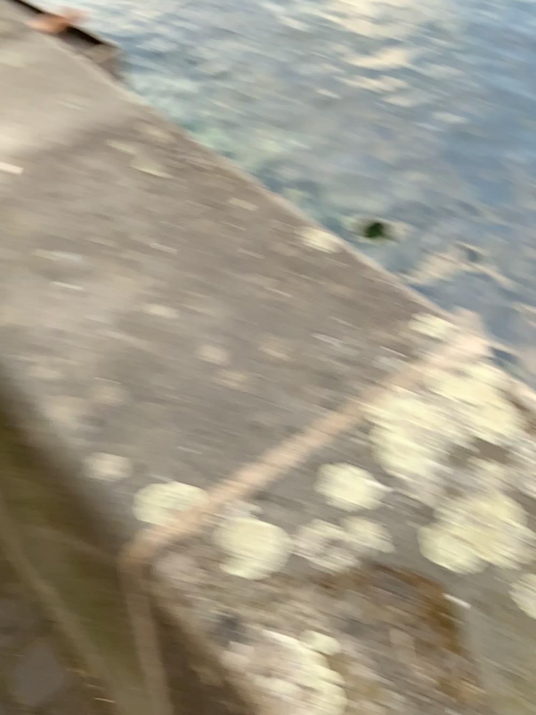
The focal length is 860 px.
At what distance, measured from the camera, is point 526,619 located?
67 cm

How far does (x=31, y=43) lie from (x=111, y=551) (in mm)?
964

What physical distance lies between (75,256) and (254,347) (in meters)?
0.27

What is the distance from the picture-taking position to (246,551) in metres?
0.72

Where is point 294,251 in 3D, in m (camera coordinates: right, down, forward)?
(0.03, -0.12, 1.01)

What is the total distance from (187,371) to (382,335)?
0.21 m

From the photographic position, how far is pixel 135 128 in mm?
1218

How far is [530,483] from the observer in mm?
763

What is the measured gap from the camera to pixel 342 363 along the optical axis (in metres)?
0.87

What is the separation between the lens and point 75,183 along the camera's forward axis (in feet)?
3.66

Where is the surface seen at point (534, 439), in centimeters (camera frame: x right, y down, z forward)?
(25, 8, 80)

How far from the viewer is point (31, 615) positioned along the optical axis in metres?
1.41

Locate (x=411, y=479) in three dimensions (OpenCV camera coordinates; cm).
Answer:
(13, 11, 77)

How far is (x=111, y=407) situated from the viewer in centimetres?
83

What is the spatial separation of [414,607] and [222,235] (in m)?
0.52

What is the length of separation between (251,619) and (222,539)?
0.26 feet

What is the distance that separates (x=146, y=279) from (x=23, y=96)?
0.48 metres

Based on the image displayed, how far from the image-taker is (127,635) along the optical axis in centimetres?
88
